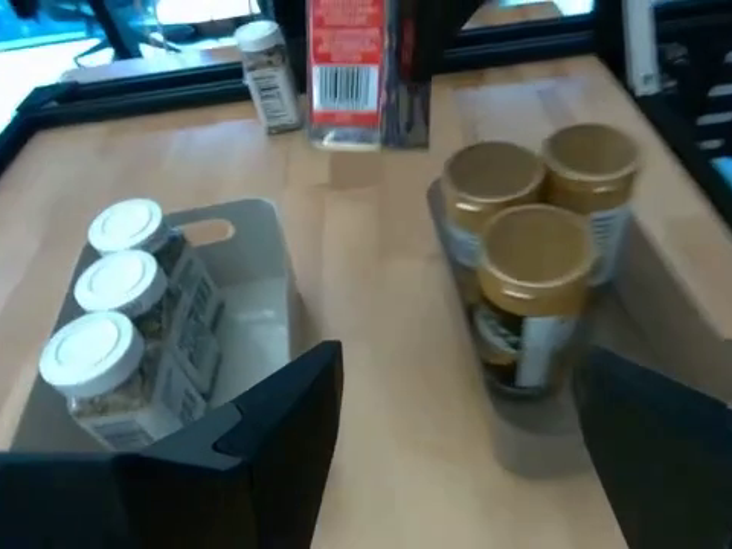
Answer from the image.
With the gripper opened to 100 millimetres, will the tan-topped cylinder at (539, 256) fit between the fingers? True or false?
true
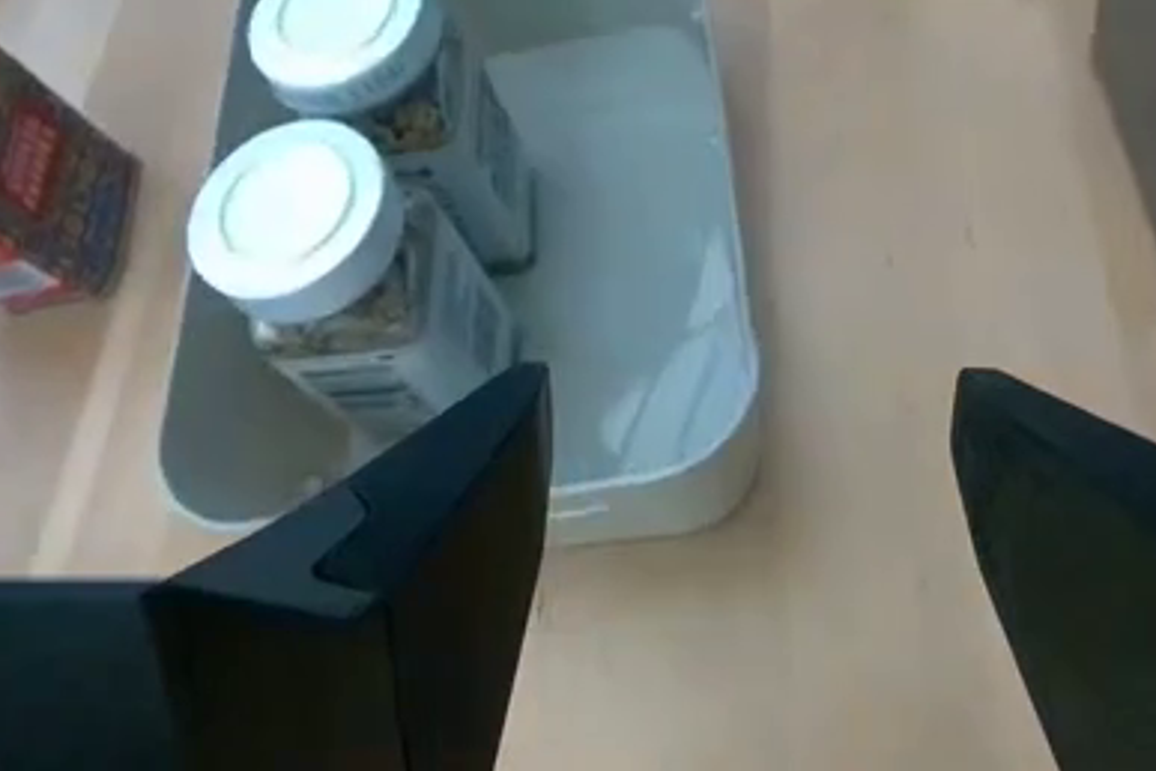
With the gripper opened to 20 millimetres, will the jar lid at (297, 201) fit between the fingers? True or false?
false
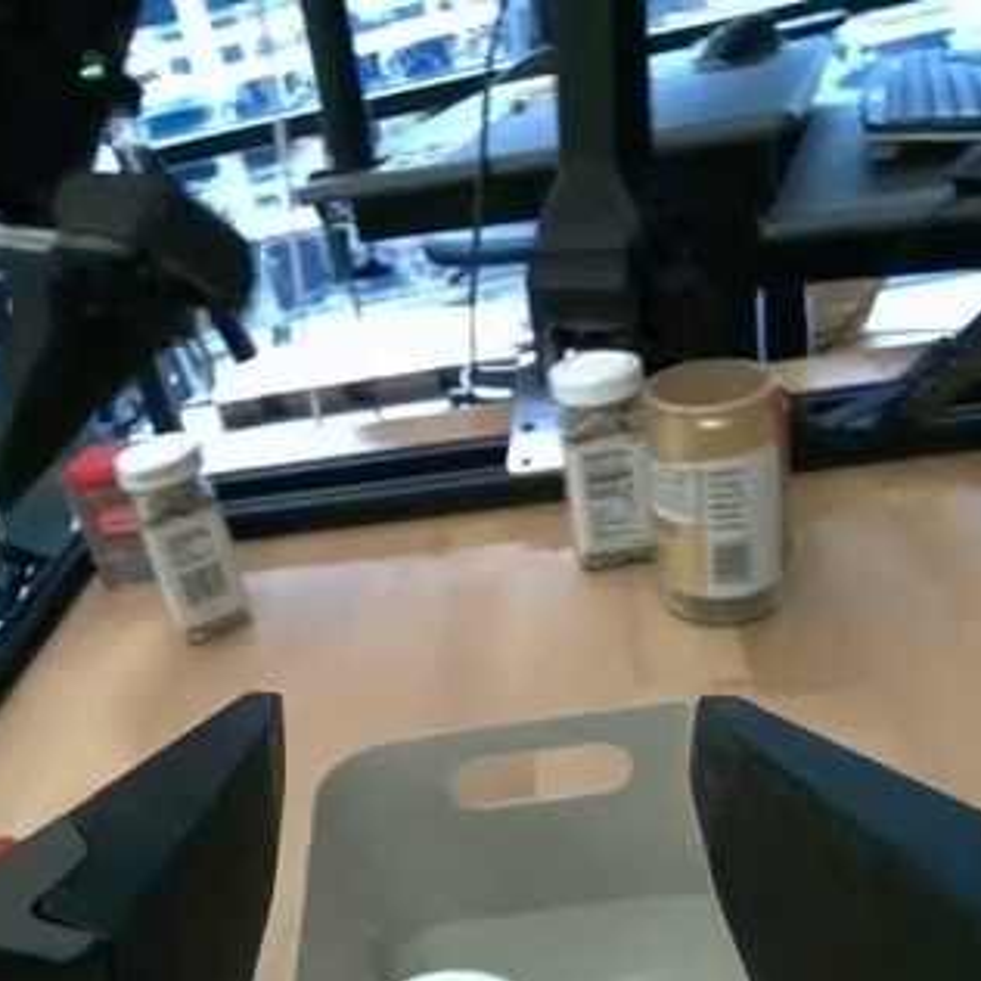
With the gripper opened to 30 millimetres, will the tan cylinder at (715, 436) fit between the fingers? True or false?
false
